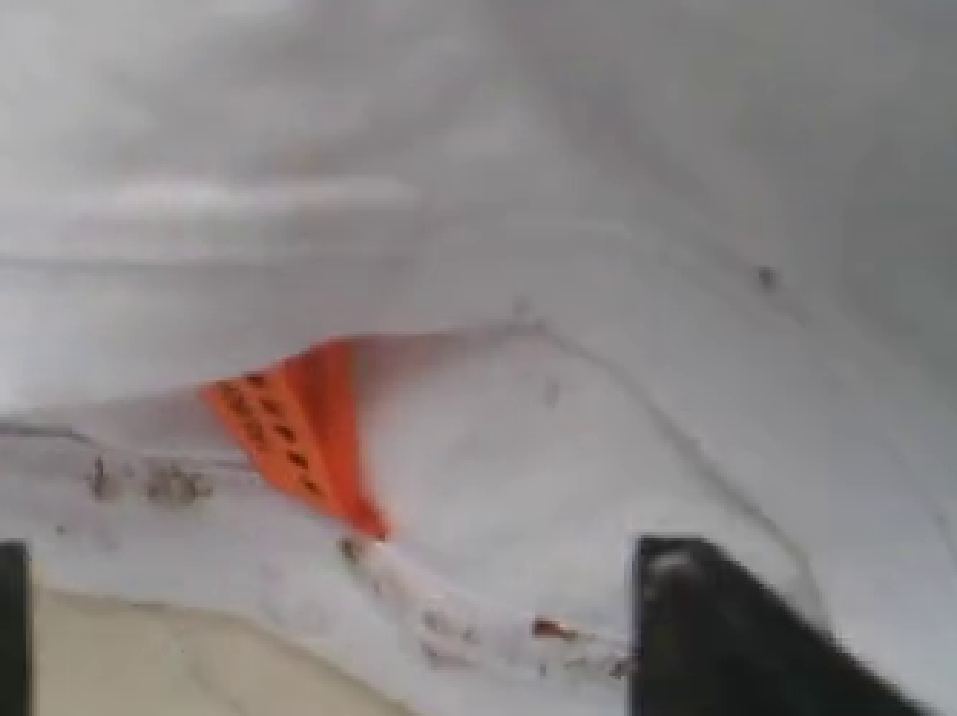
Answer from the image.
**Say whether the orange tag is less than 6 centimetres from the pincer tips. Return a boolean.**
True

